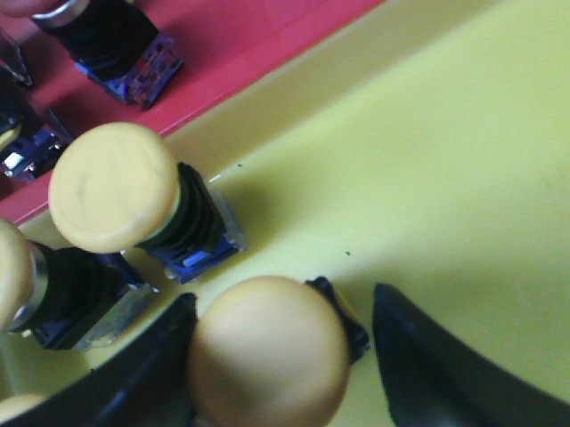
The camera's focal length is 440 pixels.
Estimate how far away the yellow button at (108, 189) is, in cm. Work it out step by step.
True size: about 3.8 cm
Edges: (56, 225), (168, 150)
Apparent size = sqrt((168 - 56)^2 + (225 - 150)^2) = 135 px
Depth = focal length * true size / apparent size = 440 * 3.8 / 135 = 12.4 cm
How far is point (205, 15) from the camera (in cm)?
22.7
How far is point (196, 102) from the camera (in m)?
0.179
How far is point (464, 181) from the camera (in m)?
0.179
